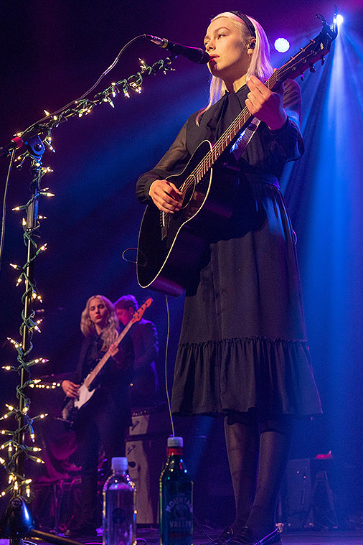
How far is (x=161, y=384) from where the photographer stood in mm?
6363

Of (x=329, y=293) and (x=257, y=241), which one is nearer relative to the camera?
(x=257, y=241)

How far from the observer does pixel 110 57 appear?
19.0ft

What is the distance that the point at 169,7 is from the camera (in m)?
5.38

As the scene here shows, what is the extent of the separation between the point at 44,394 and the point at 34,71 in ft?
10.6

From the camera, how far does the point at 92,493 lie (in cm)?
453

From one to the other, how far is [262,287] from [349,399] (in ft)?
14.2

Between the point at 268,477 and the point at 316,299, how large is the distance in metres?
4.69

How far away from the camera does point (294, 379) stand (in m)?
2.07

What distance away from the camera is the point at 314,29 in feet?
19.6

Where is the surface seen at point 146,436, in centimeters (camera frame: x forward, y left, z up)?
(547, 31, -146)

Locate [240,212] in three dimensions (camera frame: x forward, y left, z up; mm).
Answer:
(2236, -218, 223)

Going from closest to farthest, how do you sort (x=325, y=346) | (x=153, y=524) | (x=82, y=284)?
(x=153, y=524) < (x=325, y=346) < (x=82, y=284)

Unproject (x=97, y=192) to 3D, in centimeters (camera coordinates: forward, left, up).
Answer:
(749, 104, 100)

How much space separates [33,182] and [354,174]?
4.81 m

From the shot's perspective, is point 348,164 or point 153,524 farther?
point 348,164

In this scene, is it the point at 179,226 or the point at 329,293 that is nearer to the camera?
the point at 179,226

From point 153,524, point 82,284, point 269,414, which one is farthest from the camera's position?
point 82,284

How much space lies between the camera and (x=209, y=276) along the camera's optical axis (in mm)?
2283

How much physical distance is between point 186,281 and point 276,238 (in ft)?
1.25

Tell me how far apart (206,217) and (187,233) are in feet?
0.32

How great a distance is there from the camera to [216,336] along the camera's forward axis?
2178 millimetres

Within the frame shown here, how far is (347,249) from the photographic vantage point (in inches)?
259
